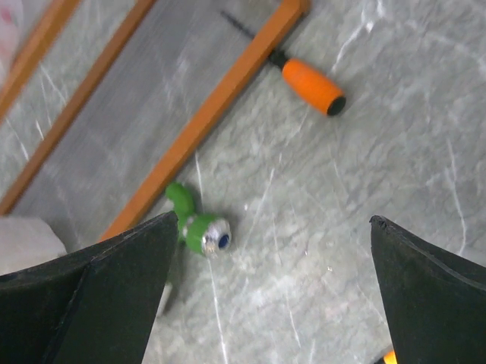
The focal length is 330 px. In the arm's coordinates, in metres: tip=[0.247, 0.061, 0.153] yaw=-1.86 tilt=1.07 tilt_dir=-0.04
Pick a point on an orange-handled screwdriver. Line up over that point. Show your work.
Orange-handled screwdriver: pixel (317, 90)
Where the gripper would land: (347, 224)
Gap right in the image ≈ -0.017 m
Gap up in the image ≈ 0.112 m
Image right, in the arm's axes = (cos(yaw), sin(yaw)) = (cos(-1.86), sin(-1.86)) = (-0.285, -0.958)
Image up, in the arm's axes = (-sin(yaw), cos(yaw)) = (0.958, -0.285)
Move = gap right * image right + gap up * image up = -0.017 * (-0.285, -0.958) + 0.112 * (0.958, -0.285) = (0.112, -0.016) m
New position = tip + move = (0.247, 0.061) + (0.112, -0.016) = (0.359, 0.045) m
Length of the move = sqrt(0.112^2 + (-0.016)^2) = 0.113 m
Lined up before the move (within 0.02 m)? 0.113 >= 0.02, so no
